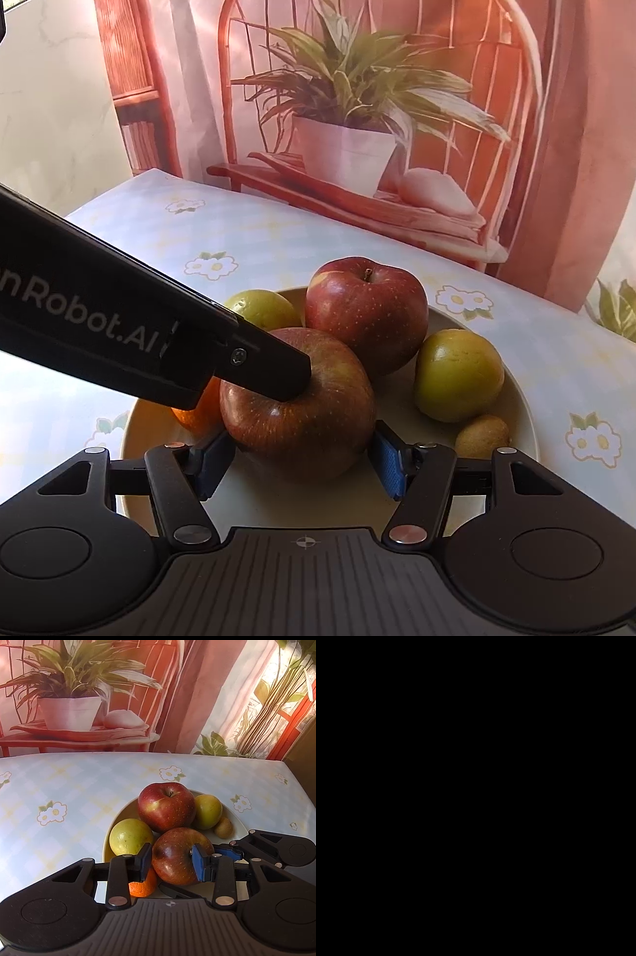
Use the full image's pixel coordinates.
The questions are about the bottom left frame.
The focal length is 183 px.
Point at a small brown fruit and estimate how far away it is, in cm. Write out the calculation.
Location: (224, 828)
Opposite edges: (218, 837), (230, 821)
Apparent size = sqrt((230 - 218)^2 + (837 - 821)^2) = 20 px
Physical size ≈ 2.8 cm
Distance from the camera = focal length * physical size / apparent size = 183 * 2.8 / 20 = 25.6 cm
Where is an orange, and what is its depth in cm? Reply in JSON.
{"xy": [143, 888], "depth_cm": 16.4}
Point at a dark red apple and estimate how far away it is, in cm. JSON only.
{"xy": [174, 858], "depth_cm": 16.2}
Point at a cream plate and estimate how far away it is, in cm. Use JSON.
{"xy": [126, 807], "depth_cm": 21.5}
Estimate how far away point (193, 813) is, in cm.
21.2
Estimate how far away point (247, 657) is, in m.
0.274
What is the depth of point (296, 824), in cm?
33.0
